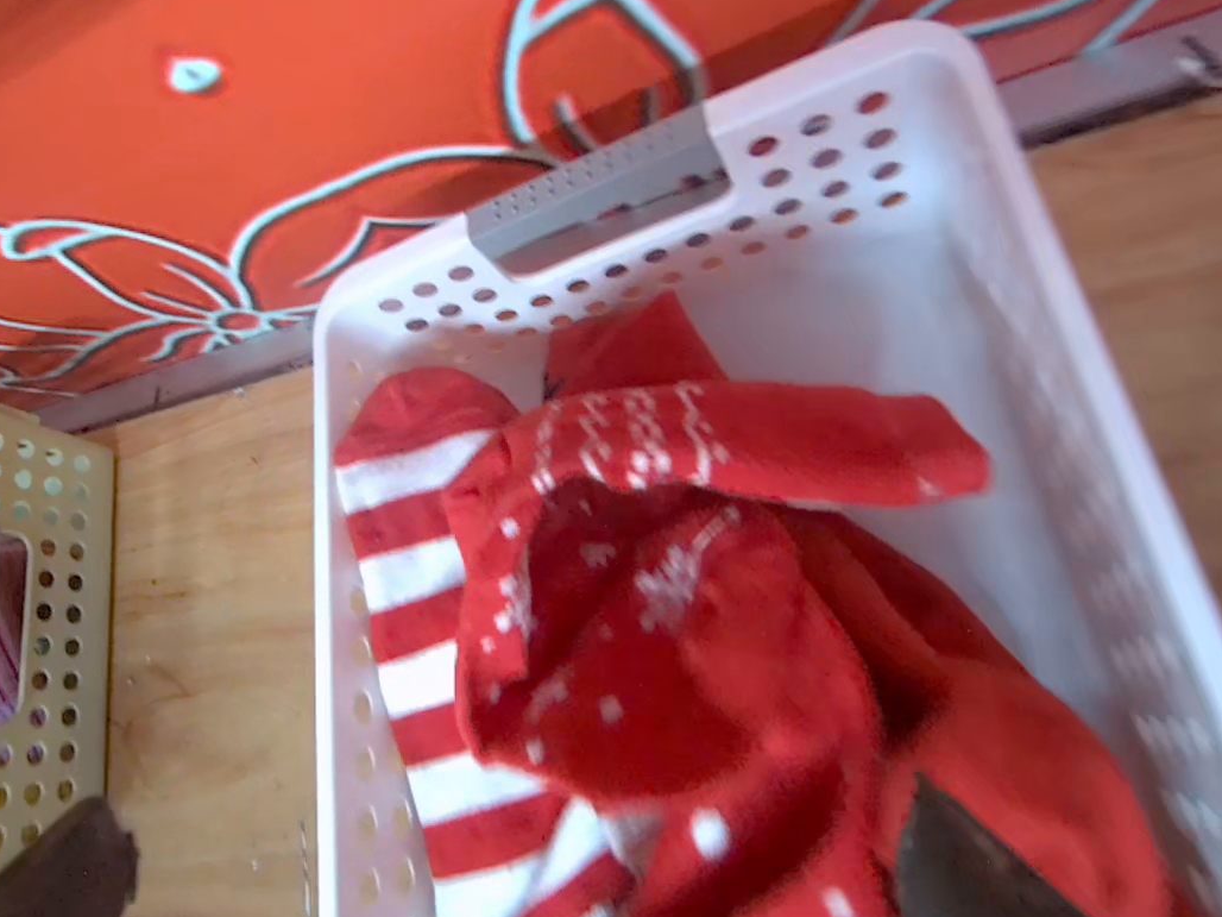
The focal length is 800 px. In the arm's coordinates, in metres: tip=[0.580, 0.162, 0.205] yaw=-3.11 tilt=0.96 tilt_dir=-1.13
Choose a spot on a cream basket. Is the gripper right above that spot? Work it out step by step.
Cream basket: at (52, 551)
Spot straight below the gripper: (707, 801)
Gap right in the picture ≈ -0.339 m
Gap up in the picture ≈ 0.086 m
Picture right, in the arm's axes = (cos(yaw), sin(yaw)) = (cos(-3.11), sin(-3.11)) = (-1.000, -0.032)
Picture up, in the arm's axes = (-sin(yaw), cos(yaw)) = (0.032, -1.000)
Move = gap right * picture right + gap up * picture up = -0.339 * (-1.000, -0.032) + 0.086 * (0.032, -1.000) = (0.342, -0.075) m
Target = tip + move = (0.580, 0.162) + (0.342, -0.075) = (0.922, 0.087) m
Length of the move = sqrt(0.342^2 + (-0.075)^2) = 0.350 m
Lined up (within 0.02 m)? 0.350 >= 0.02, so no
